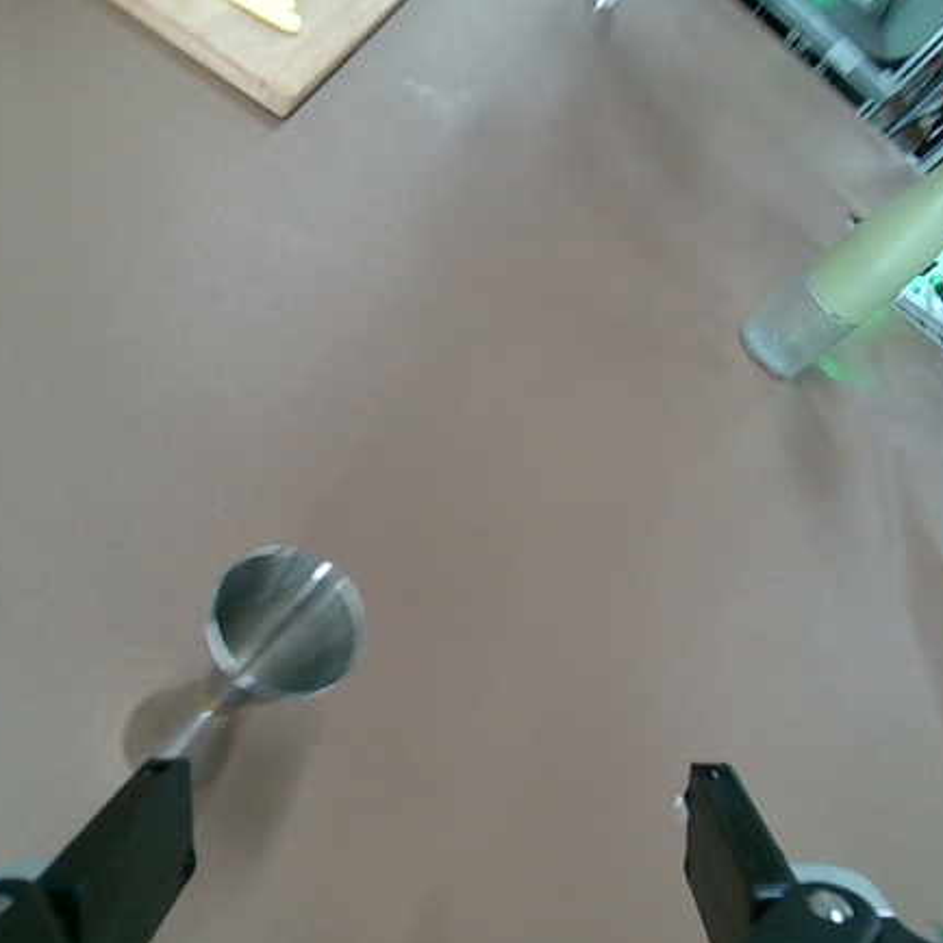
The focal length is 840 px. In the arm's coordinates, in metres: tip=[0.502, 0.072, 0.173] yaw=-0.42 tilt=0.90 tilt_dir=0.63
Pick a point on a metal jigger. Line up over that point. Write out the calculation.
Metal jigger: pixel (283, 629)
Spot straight below the gripper: (186, 924)
Error right in the image: about -0.008 m (measured parallel to the ground, though from here the point appears right of the landing spot)
Error up in the image: about 0.072 m
Image right, in the arm's axes = (cos(yaw), sin(yaw)) = (cos(-0.42), sin(-0.42)) = (0.913, -0.408)
Image up, in the arm's axes = (-sin(yaw), cos(yaw)) = (0.408, 0.913)
Move = error right * image right + error up * image up = -0.008 * (0.913, -0.408) + 0.072 * (0.408, 0.913) = (0.022, 0.069) m
Goal = tip + move = (0.502, 0.072) + (0.022, 0.069) = (0.524, 0.141) m
Distance to move = sqrt(0.022^2 + 0.069^2) = 0.072 m
Lined up before moving (within 0.02 m)? 0.072 >= 0.02, so no
